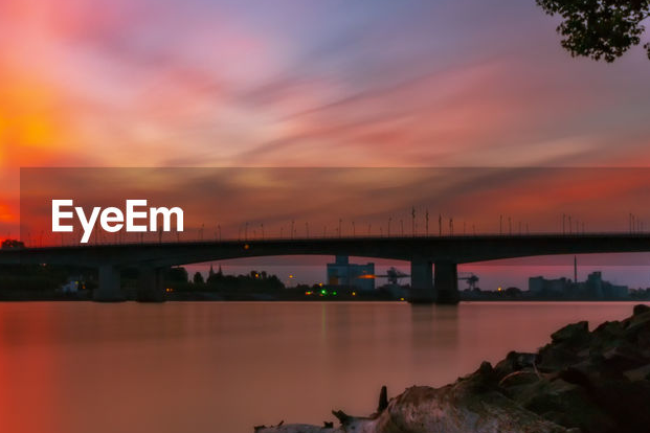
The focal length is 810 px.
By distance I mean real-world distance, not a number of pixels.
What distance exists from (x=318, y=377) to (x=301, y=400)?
20.0ft

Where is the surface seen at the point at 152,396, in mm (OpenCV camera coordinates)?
(-4713, 4911, 21667)

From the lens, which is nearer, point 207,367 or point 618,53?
point 618,53

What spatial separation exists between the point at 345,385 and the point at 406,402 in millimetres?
18618

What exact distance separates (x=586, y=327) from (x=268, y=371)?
34.8ft

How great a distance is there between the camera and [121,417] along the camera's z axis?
1817 centimetres

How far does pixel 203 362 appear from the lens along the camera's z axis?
107 feet

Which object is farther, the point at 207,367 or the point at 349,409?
the point at 207,367

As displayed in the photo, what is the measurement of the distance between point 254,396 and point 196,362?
10996 millimetres

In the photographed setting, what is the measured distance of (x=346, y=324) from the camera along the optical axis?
6848 cm

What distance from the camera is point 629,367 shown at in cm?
1421

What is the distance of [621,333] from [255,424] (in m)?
10.5

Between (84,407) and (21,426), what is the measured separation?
9.03 feet

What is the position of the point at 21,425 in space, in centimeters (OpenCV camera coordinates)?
(-670, 462, 1725)

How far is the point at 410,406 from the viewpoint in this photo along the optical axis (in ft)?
23.5

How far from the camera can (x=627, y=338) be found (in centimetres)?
2110

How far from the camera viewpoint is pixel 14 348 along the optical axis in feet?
131

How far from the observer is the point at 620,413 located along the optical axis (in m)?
6.21

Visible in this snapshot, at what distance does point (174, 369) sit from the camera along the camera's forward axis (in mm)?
29279

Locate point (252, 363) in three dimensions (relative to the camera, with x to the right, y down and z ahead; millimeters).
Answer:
(-2936, 5852, 32206)
